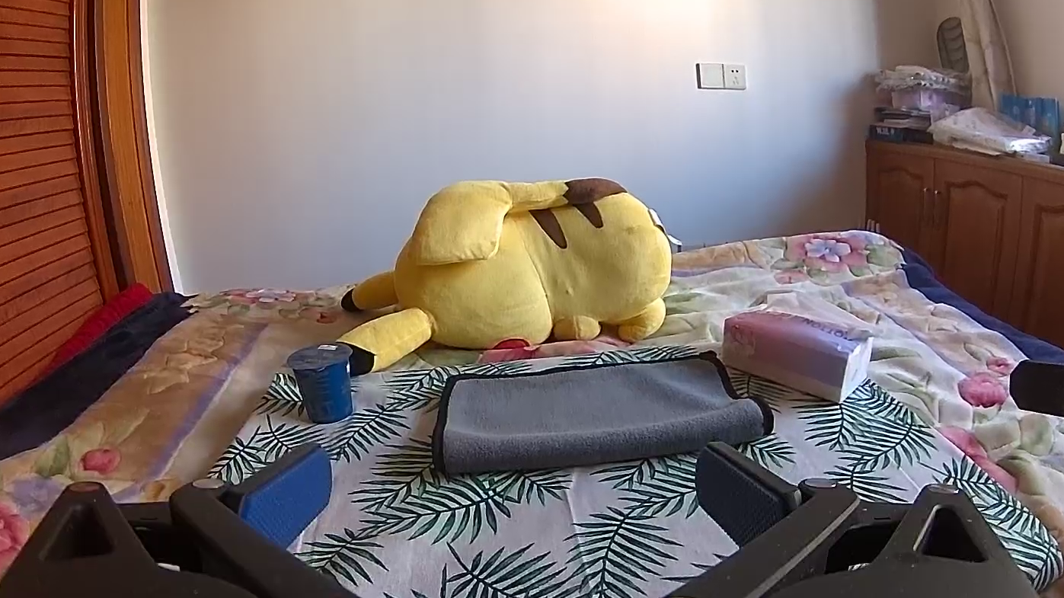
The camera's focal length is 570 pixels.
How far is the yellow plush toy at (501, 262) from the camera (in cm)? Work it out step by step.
True size ≈ 20.8 cm
Edges: (492, 181), (511, 339)
Apparent size = √((511 - 492)² + (339 - 181)²) = 159 px
Depth = focal length × true size / apparent size = 570 × 20.8 / 159 = 74.6 cm
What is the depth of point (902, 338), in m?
0.641
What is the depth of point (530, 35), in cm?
152.6
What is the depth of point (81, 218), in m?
0.675
